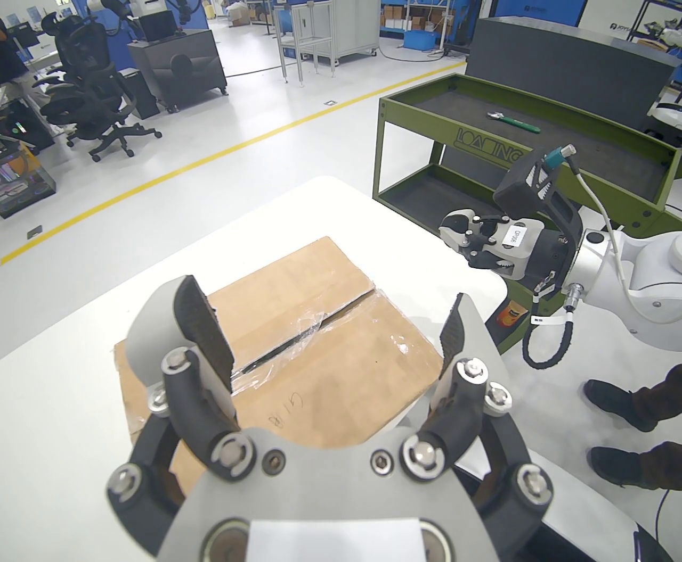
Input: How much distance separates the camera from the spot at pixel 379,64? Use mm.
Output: 3552
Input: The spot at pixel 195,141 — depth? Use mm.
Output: 2361
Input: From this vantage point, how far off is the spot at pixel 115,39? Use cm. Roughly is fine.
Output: 261
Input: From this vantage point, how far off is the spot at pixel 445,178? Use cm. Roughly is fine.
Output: 103
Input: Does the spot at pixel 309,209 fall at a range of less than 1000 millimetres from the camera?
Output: yes
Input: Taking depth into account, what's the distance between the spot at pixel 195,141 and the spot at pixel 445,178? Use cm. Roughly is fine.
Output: 239
